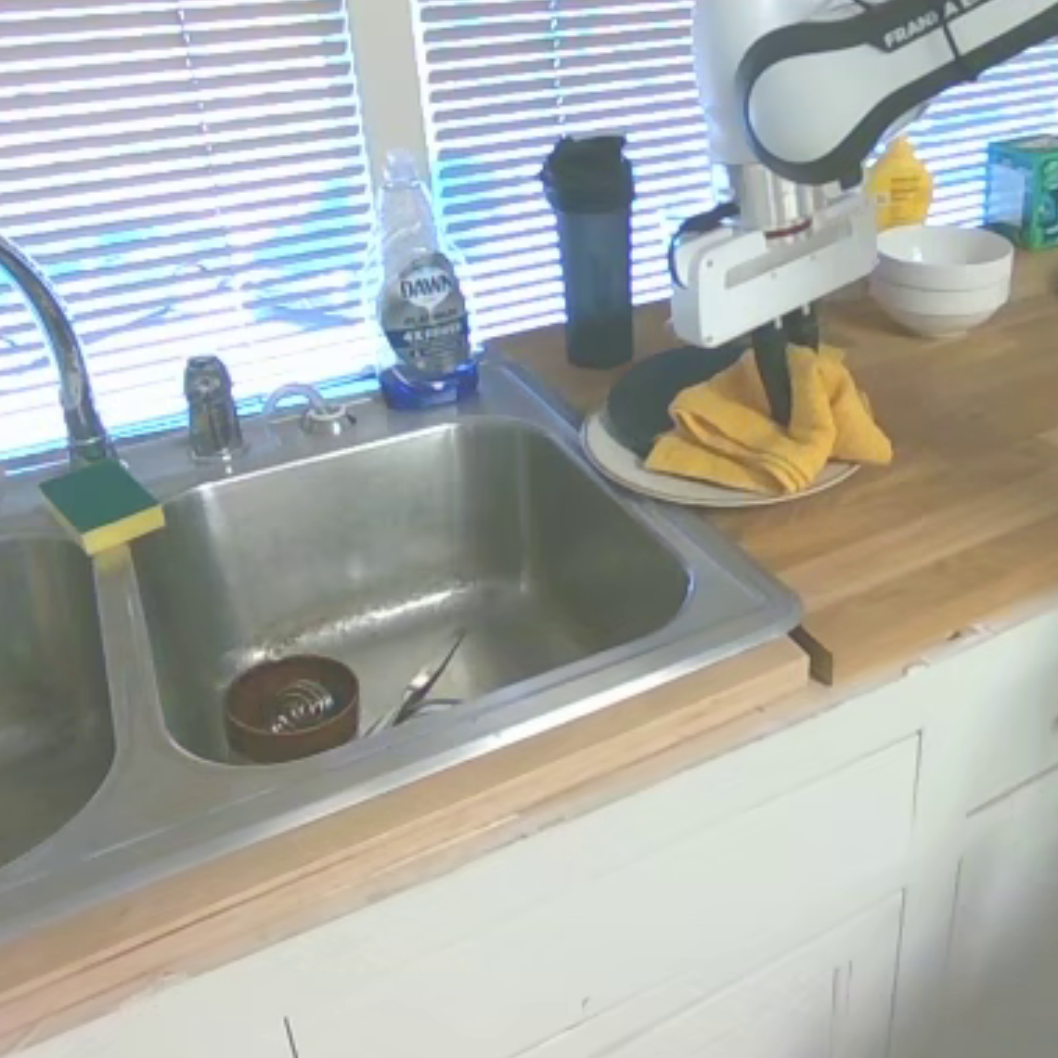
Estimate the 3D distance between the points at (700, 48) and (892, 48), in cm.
18.6
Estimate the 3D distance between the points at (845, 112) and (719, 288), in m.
0.19
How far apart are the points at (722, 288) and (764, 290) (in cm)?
4.4
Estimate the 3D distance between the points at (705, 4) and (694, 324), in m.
0.23
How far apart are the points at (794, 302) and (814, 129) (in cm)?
21.8
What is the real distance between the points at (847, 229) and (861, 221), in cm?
1.4
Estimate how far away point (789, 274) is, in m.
0.86
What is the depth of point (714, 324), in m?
0.82
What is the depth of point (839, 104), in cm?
66.7
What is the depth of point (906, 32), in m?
0.64
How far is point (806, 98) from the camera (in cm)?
67.1
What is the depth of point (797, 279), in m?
0.87
